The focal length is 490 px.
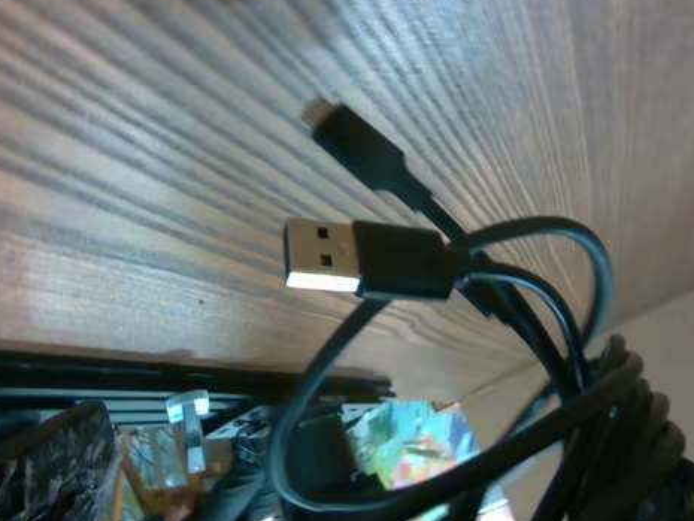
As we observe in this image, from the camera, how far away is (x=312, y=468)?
16.16 inches

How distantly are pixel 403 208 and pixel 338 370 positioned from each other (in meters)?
0.249

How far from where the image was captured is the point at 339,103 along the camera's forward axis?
163 millimetres

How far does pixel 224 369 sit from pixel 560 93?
0.882ft

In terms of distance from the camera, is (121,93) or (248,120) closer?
(121,93)

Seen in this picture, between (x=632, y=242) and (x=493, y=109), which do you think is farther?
(x=632, y=242)

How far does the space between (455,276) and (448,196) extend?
0.425 ft

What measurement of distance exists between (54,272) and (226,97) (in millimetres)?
104

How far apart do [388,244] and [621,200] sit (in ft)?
0.900

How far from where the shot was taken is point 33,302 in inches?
7.90

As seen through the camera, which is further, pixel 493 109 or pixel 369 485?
pixel 369 485

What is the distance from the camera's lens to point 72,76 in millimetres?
125

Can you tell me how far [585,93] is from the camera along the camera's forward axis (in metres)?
0.206

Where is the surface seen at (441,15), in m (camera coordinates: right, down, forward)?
(0.029, -0.075, 0.147)

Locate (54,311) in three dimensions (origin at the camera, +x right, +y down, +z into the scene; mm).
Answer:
(-128, 22, 211)

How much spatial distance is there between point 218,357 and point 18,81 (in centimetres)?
22.7

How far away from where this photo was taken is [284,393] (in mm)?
386

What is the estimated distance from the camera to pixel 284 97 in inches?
6.07

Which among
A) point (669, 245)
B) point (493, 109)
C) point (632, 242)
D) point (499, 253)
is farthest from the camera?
point (669, 245)

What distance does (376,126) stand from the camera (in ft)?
0.590

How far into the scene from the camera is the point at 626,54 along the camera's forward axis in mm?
193

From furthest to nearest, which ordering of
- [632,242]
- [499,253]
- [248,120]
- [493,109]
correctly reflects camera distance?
[632,242], [499,253], [493,109], [248,120]

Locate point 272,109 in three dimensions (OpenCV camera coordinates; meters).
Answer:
(-0.024, -0.049, 0.157)
